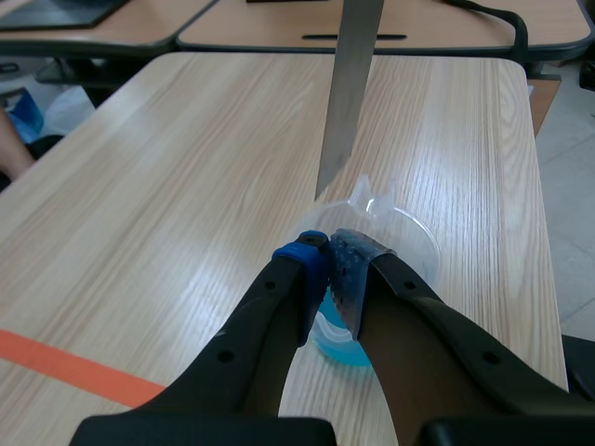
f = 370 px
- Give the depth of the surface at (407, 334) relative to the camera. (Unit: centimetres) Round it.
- Around 8 cm.
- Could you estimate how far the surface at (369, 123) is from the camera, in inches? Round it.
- The surface at (369, 123) sits about 18 in away.
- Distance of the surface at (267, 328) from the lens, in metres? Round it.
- Close to 0.08 m.
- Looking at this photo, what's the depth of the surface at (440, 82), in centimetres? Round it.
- About 49 cm.
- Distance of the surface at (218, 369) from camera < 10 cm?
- Yes
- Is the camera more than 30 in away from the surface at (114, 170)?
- No
